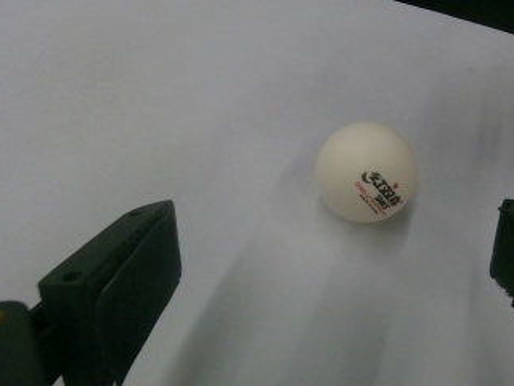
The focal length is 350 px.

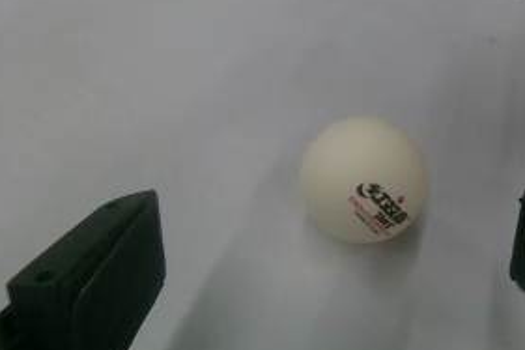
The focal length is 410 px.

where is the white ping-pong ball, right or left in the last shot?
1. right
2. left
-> 1. right
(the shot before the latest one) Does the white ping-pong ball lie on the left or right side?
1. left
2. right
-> 2. right
